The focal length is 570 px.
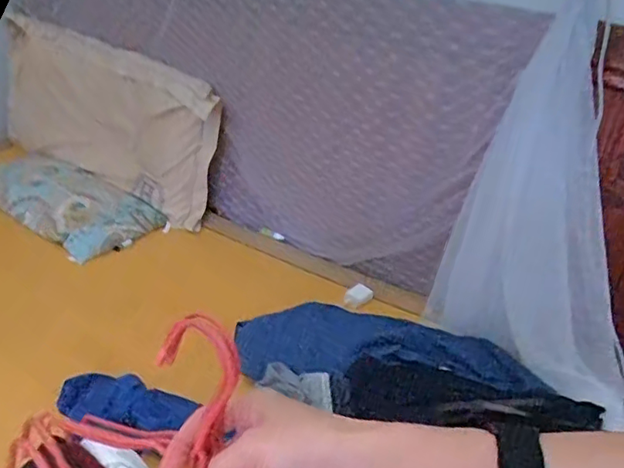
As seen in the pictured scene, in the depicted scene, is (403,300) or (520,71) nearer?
(520,71)

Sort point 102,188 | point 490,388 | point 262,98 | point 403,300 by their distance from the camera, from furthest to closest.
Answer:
1. point 102,188
2. point 403,300
3. point 262,98
4. point 490,388

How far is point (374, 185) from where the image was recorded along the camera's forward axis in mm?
1026

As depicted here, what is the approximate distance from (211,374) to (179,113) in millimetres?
554

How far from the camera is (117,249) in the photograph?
1259mm

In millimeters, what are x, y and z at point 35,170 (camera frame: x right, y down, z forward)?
(-684, -158, 1388)

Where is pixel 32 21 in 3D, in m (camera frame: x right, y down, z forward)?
(-0.673, -0.512, 1.345)

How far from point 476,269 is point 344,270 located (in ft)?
0.91

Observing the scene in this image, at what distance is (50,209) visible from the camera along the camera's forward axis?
1311mm

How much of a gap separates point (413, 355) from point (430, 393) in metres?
0.07

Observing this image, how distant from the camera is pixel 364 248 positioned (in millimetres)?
1187

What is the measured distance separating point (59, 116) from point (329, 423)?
133.3 cm

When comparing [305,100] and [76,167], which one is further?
[76,167]

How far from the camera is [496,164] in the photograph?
96.4 cm

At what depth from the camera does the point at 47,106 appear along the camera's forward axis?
141.8 cm

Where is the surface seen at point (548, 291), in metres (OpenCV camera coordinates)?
(0.517, 0.126, 1.252)

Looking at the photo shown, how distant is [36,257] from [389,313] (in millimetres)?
778

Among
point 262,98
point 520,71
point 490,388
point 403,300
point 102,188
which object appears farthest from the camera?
point 102,188

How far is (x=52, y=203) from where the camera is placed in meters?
1.32

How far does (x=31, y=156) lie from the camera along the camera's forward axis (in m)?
1.46

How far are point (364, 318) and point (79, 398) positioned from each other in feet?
1.68

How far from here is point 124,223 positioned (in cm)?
126.1
